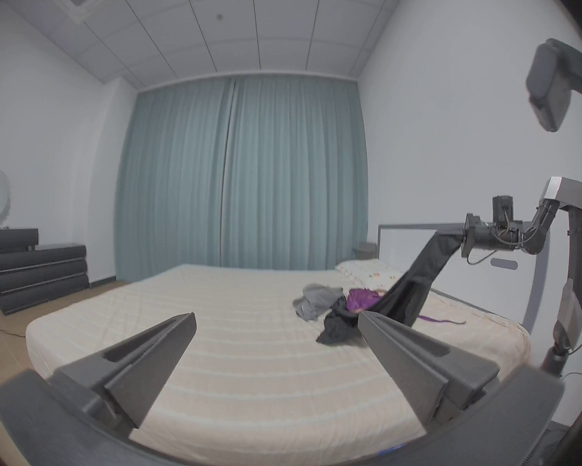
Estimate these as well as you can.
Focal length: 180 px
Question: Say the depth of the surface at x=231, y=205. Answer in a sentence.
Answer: In camera coordinates, the surface at x=231, y=205 has a depth of 190 cm.

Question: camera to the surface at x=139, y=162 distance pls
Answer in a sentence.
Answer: By my estimate, the surface at x=139, y=162 is 179 cm from the camera.

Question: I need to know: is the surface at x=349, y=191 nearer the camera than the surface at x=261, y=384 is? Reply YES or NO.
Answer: NO

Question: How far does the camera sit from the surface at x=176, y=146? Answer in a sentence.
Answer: The surface at x=176, y=146 is at a depth of 182 cm.

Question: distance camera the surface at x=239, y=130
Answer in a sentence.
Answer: Relative to the camera, the surface at x=239, y=130 sits at a depth of 188 cm.

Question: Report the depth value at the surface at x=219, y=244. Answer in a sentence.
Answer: In camera coordinates, the surface at x=219, y=244 has a depth of 190 cm.

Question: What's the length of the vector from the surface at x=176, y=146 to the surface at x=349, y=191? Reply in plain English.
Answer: Straight-line distance, the surface at x=176, y=146 to the surface at x=349, y=191: 220 cm.

